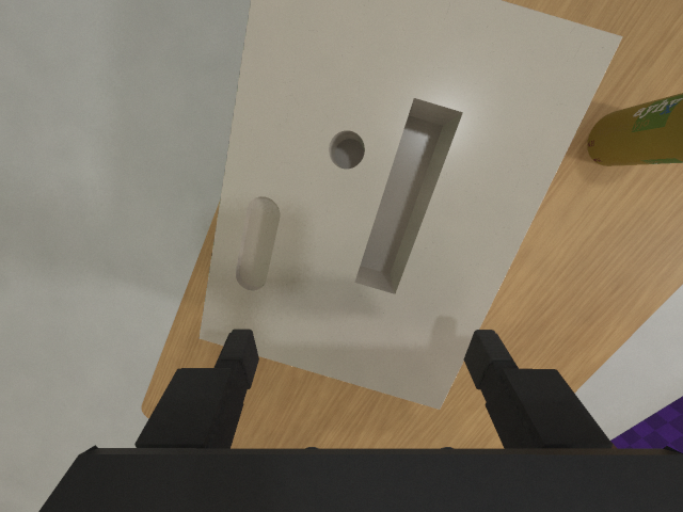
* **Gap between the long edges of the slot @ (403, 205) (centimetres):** 2 centimetres
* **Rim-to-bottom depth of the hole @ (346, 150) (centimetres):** 3 centimetres
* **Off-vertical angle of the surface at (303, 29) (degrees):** 90°
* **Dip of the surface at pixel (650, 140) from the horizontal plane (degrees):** 90°
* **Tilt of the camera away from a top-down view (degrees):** 16°
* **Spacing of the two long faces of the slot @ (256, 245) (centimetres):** 2 centimetres
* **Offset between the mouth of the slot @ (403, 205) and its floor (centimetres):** 3 centimetres
